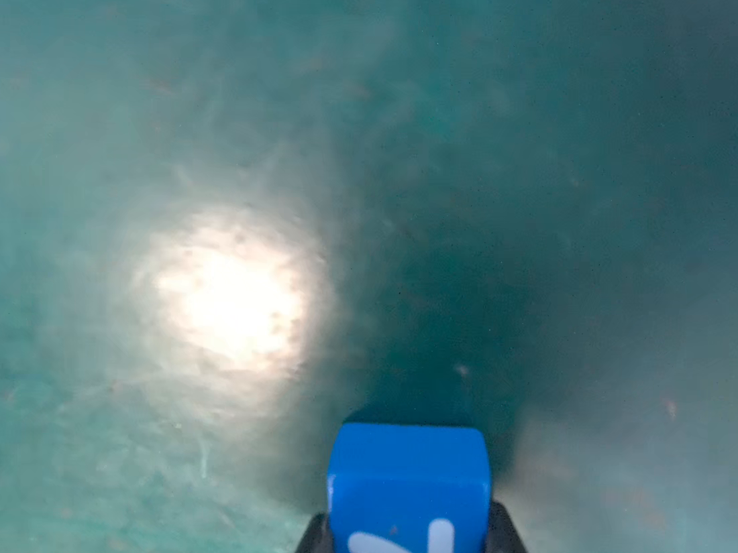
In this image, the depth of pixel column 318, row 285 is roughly 0.088m.
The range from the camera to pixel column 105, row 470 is 0.104m.
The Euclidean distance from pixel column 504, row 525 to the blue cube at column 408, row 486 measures 0.022m.
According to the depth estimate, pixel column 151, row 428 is 0.100m from the camera.
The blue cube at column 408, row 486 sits 0.083m from the camera.
